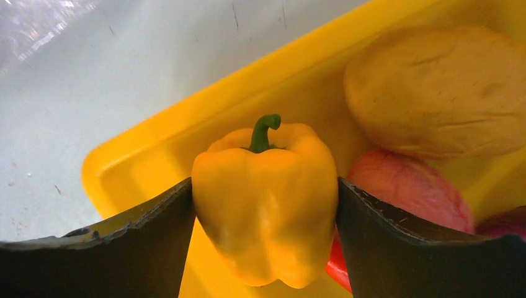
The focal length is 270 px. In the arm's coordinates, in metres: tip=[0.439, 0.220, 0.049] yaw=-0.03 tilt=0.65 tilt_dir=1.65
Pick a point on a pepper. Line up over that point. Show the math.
Pepper: pixel (267, 198)
Going straight down, the gripper lands at: (264, 180)
Error right in the picture ≈ 0.004 m
Error up in the picture ≈ 0.006 m (measured parallel to the ground, though from here the point appears below the landing spot)
Picture right, in the arm's axes = (cos(yaw), sin(yaw)) = (cos(-0.03), sin(-0.03)) = (1.000, -0.030)
Picture up, in the arm's axes = (-sin(yaw), cos(yaw)) = (0.030, 1.000)
Move = error right × picture right + error up × picture up = 0.004 × (1.000, -0.030) + 0.006 × (0.030, 1.000) = (0.004, 0.006) m
Goal = tip + move = (0.439, 0.220) + (0.004, 0.006) = (0.443, 0.226) m
Distance to move = √(0.004² + 0.006²) = 0.007 m
Lined up to begin with (within 0.02 m)? 0.007 < 0.02, so yes
